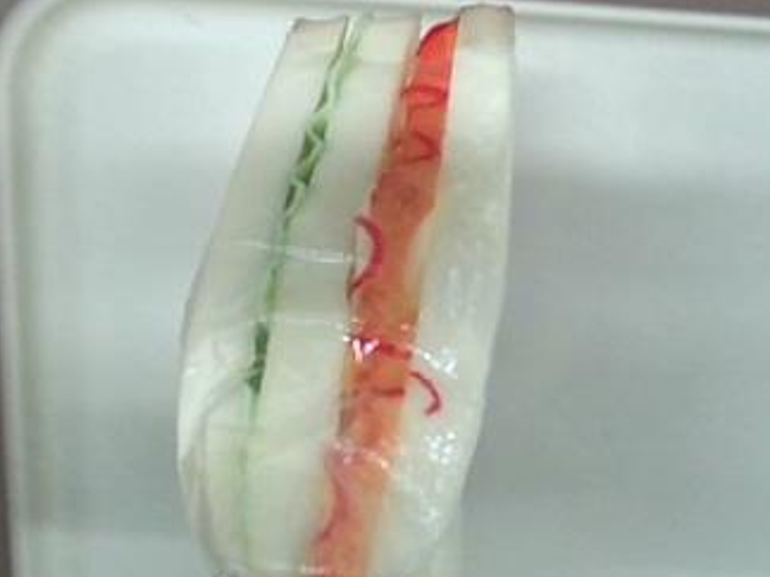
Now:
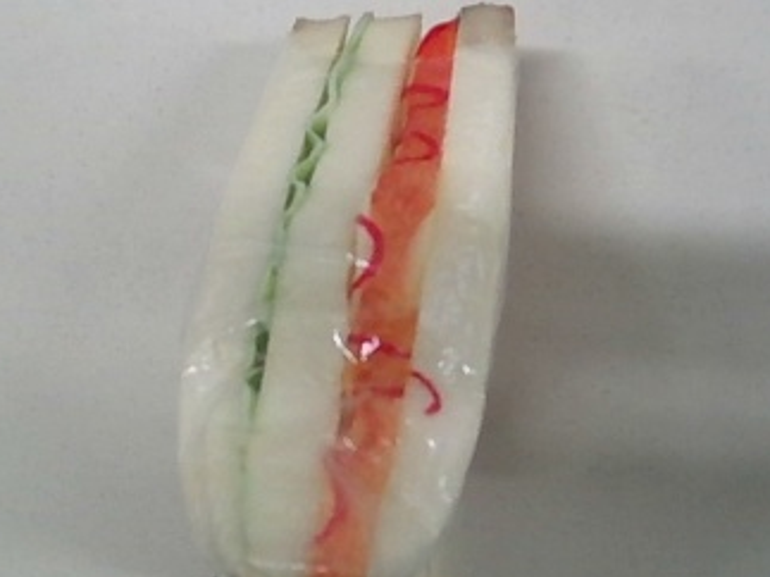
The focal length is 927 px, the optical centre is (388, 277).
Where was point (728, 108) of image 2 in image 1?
out of view
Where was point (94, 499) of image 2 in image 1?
hidden
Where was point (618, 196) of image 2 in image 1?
[746, 311]
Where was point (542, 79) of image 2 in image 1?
[696, 224]
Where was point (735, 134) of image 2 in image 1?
out of view
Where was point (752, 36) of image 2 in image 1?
out of view
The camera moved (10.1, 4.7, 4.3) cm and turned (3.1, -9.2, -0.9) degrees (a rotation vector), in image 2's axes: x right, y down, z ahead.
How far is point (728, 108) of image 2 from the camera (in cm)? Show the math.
Match in image 1: out of view, so can't triangulate
Estimated depth ≈ 21.6 cm
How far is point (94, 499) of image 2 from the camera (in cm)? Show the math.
Match in image 1: hidden, so can't triangulate
Estimated depth ≈ 26.1 cm
